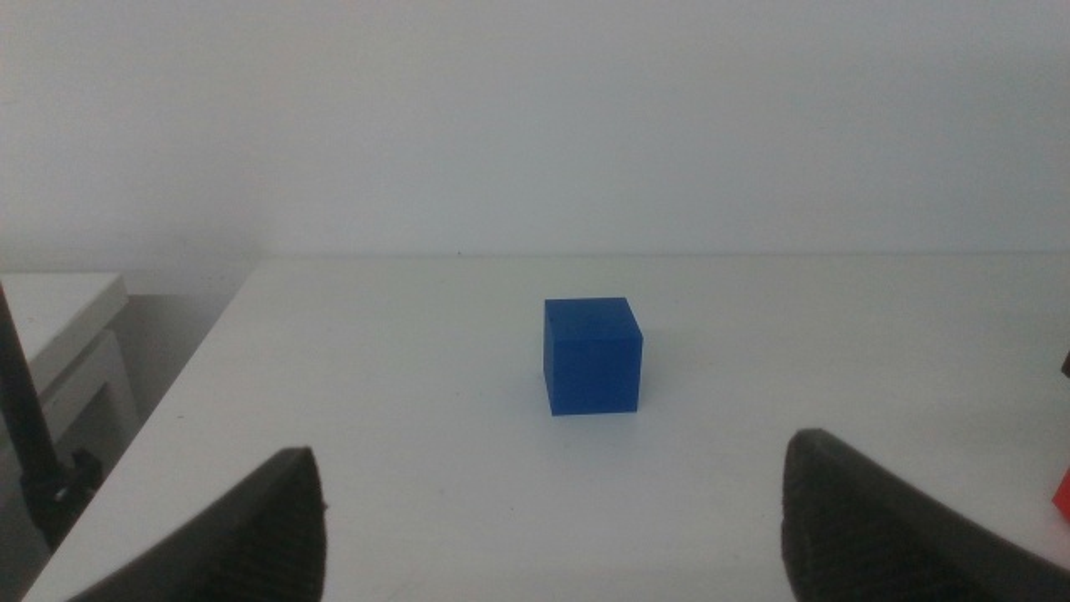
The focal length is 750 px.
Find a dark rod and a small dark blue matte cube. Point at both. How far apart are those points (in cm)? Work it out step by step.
Dark rod: at (24, 417), depth ≈ 45.4 cm
Small dark blue matte cube: at (592, 336), depth ≈ 41.2 cm
Offset across the image ≈ 34.1 cm
Depth offset = 45.4 − 41.2 = 4.2 cm
Total distance = √(offset across the image² + depth offset²) = √(34.1² + 4.2²) = 34.4 cm
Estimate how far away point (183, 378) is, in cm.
47.6
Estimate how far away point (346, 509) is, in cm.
36.8
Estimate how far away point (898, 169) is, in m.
0.619
